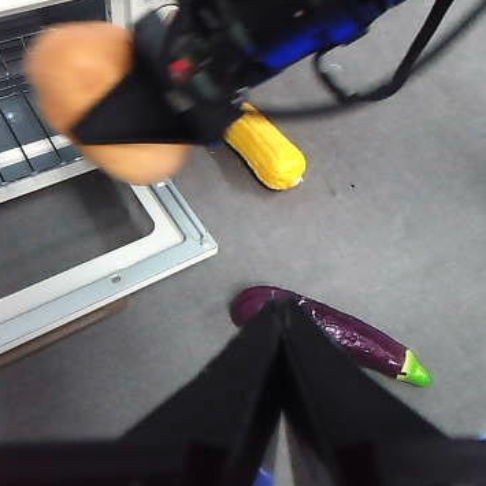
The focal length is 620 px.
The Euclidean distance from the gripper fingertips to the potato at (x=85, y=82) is 0.244 m.
